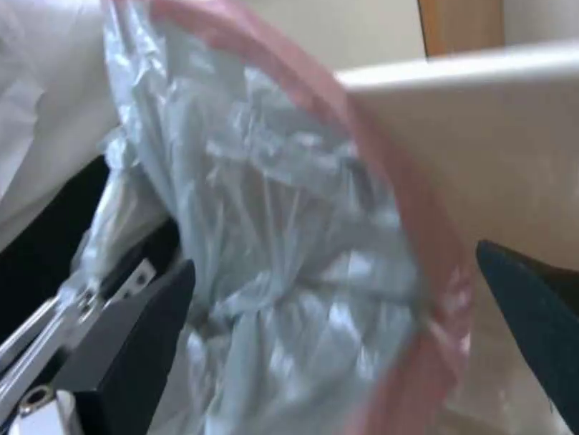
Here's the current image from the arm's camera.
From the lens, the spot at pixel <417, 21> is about 11.1 in away.
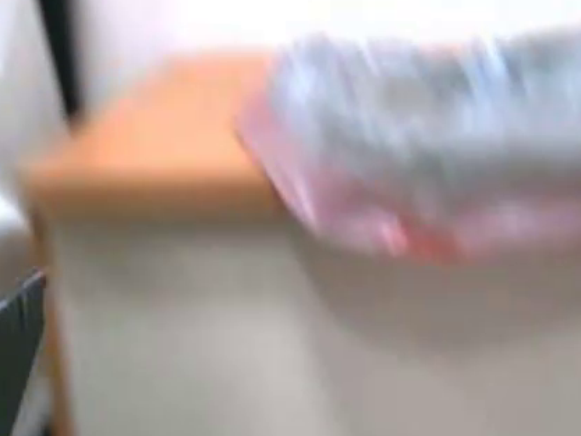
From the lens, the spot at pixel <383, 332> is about 13.0 in away.
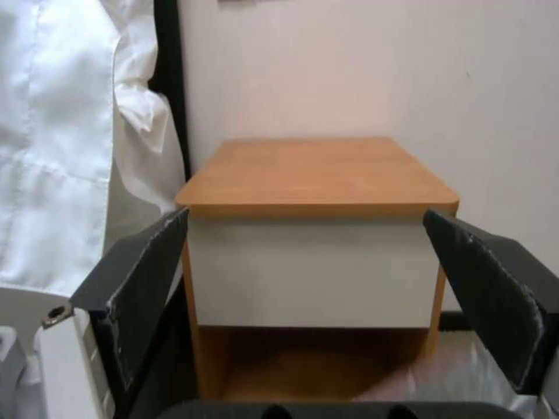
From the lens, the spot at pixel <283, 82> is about 25.6 in away.
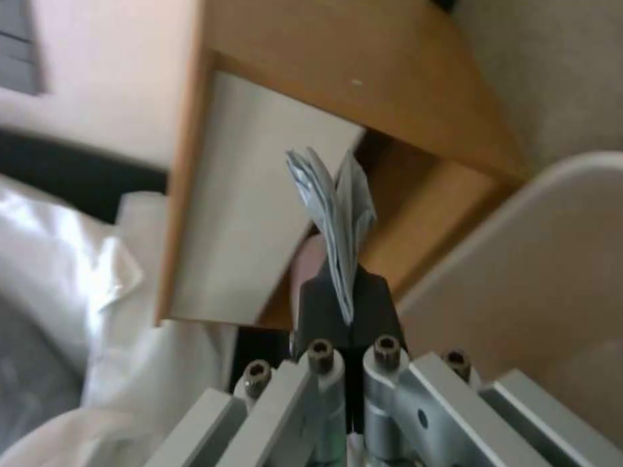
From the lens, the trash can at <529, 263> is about 9.1 in away.
